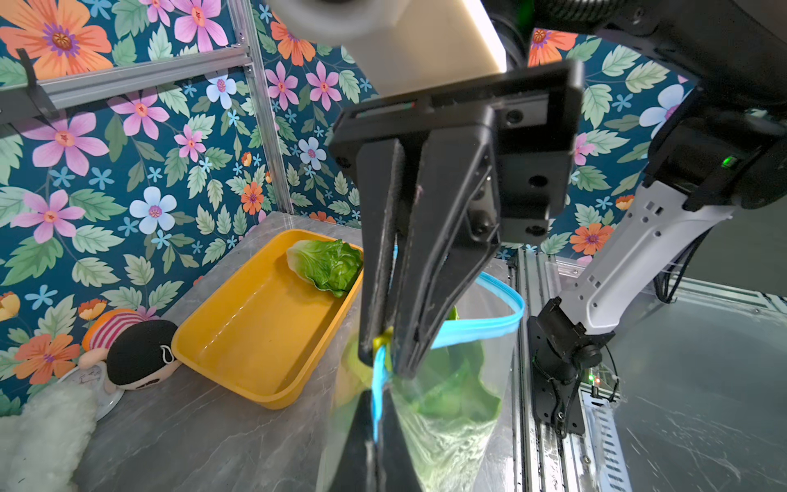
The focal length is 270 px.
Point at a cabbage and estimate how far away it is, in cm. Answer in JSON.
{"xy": [324, 262], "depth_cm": 56.9}
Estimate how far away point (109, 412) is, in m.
0.44
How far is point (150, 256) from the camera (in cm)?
55.4
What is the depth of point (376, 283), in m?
0.10
